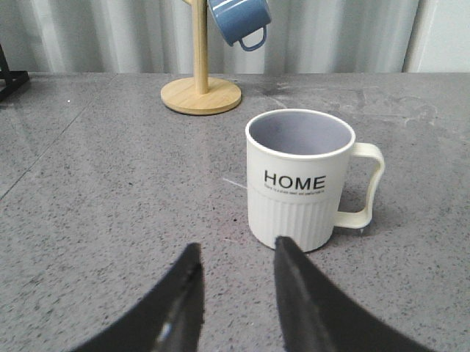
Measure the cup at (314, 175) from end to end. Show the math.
Actual size: about 11.5 cm
Opposite edges: (313, 110), (317, 247)
Size in pixels = sqrt((317 - 313)^2 + (247 - 110)^2) = 137 px
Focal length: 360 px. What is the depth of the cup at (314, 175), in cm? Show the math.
Distance = focal length * actual size / size in pixels = 360 * 11.5 / 137 = 30.2 cm
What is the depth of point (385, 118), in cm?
52.1
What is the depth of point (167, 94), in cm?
56.0
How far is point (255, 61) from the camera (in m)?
0.723
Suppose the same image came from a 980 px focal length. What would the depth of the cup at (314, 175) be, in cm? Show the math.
Distance = focal length * actual size / size in pixels = 980 * 11.5 / 137 = 82.3 cm
